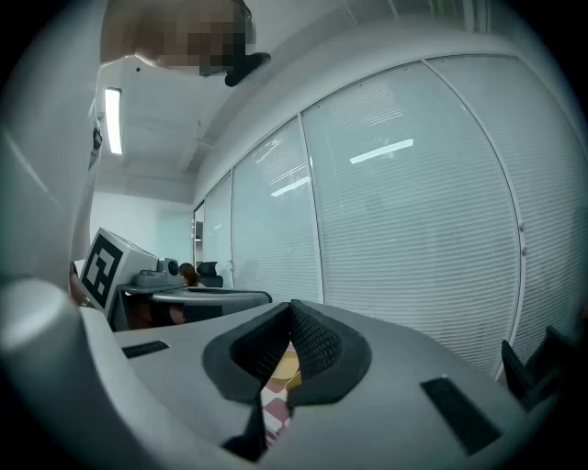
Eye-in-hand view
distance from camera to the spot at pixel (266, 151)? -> Depth: 1.219 meters.
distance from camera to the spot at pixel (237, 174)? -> Depth: 1.526 meters.
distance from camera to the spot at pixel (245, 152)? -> Depth: 1.434 meters.
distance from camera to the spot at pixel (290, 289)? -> Depth: 0.937 meters.
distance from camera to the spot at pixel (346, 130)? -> Depth: 0.741 meters.
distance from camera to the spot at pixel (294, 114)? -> Depth: 1.015 meters.
